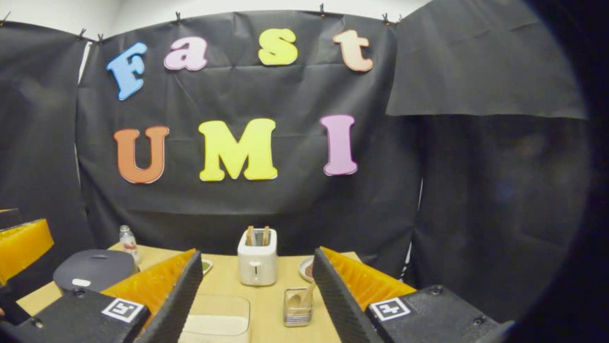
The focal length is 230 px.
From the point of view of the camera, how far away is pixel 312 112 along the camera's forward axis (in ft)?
3.473

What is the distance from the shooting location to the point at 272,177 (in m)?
1.027

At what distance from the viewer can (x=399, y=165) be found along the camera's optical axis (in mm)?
1110

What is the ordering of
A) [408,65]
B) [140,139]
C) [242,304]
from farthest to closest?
[408,65], [140,139], [242,304]

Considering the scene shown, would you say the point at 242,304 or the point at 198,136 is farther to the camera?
the point at 198,136

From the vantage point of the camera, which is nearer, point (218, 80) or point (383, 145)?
point (218, 80)

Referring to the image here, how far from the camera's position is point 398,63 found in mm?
1070

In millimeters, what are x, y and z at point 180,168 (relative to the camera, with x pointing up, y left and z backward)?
(13, 568, -928)

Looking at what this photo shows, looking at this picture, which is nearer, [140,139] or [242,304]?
[242,304]

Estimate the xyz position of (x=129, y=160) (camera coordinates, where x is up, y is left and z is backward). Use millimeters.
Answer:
(55, 835, -847)

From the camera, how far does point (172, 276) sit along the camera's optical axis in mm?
95

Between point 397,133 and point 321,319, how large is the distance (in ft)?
3.293

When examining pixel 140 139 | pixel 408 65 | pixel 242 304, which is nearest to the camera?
pixel 242 304

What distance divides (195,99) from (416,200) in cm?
127.8

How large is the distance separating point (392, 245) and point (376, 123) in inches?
29.00

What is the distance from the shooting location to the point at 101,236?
0.818 metres

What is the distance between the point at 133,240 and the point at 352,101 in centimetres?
122.0

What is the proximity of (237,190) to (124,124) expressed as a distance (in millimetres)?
706

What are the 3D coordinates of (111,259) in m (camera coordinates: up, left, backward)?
(-0.288, 0.505, -0.398)

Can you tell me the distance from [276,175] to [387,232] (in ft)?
2.260

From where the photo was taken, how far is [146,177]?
882 millimetres

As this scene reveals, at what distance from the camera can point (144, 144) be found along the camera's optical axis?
0.870 metres

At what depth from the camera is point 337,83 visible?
1077 millimetres
